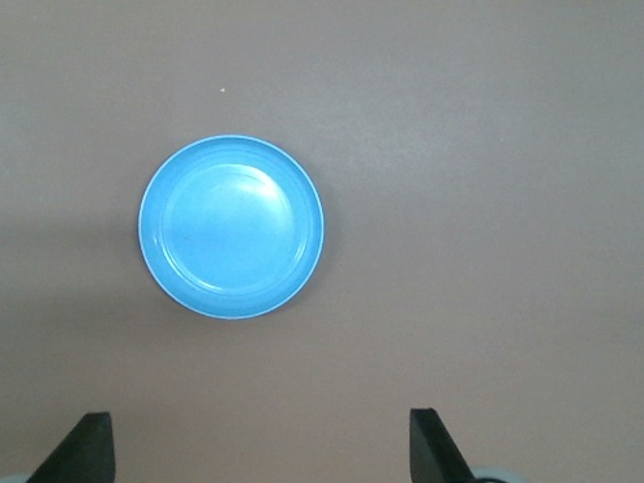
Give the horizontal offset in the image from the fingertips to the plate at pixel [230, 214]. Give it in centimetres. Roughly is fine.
left: 6cm

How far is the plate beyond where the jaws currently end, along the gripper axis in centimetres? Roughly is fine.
40cm

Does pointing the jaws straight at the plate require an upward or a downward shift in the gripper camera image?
up

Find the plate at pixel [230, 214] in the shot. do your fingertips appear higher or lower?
lower

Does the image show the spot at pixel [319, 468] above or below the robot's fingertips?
below

